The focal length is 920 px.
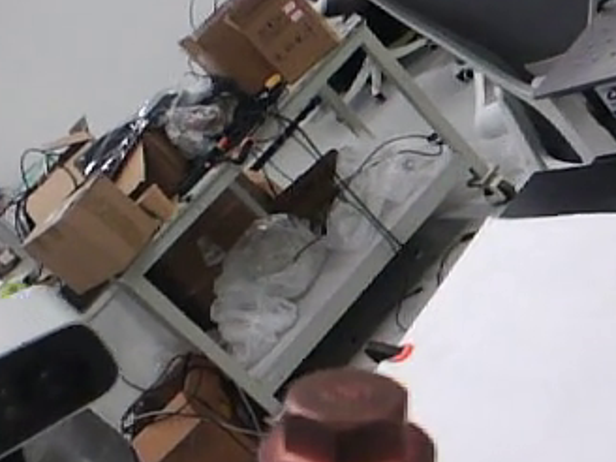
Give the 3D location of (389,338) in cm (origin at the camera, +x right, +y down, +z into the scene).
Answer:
(19.6, 25.9, 219.7)

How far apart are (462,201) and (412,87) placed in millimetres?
387

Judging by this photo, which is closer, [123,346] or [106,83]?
[123,346]

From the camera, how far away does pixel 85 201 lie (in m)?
2.041

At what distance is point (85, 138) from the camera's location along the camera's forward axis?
2.569m

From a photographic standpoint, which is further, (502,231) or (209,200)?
(209,200)

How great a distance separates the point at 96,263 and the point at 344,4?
57.77 inches

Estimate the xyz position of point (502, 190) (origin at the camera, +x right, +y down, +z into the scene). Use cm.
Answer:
(48.8, -10.1, 230.7)

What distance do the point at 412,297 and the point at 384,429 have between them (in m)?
2.193

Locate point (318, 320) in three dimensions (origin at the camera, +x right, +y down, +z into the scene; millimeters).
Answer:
(25, 218, 2246)

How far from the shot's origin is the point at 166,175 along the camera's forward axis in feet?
7.231

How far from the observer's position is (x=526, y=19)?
1245 mm

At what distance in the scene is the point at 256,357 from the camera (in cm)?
225.1

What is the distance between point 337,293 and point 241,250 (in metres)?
0.353

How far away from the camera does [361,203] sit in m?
2.338

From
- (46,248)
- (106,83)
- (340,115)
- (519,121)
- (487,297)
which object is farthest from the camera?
(106,83)

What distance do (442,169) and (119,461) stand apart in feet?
4.142

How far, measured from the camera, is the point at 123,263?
2076mm

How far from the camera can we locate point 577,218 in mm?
727

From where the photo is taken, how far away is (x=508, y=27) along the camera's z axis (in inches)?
49.97

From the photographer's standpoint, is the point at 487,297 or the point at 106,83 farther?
the point at 106,83

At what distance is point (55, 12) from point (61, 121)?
0.402 m

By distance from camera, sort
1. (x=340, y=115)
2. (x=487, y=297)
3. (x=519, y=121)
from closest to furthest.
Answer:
(x=487, y=297) < (x=519, y=121) < (x=340, y=115)
